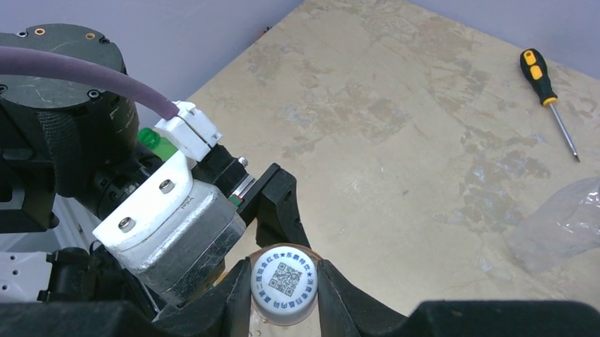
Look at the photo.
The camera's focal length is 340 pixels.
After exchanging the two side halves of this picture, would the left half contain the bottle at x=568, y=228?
yes
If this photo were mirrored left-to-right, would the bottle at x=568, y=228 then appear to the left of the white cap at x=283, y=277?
yes
